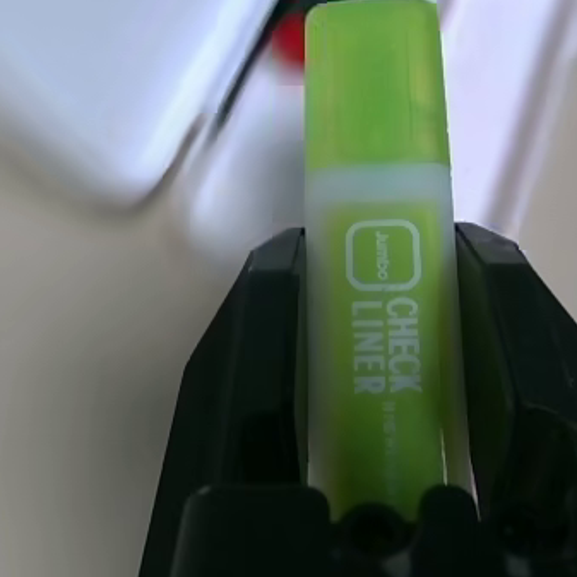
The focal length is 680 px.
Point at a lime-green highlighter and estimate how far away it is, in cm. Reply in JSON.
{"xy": [386, 372], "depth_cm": 9.9}
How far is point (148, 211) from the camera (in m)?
0.18
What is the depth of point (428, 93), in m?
0.12
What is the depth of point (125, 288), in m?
0.18
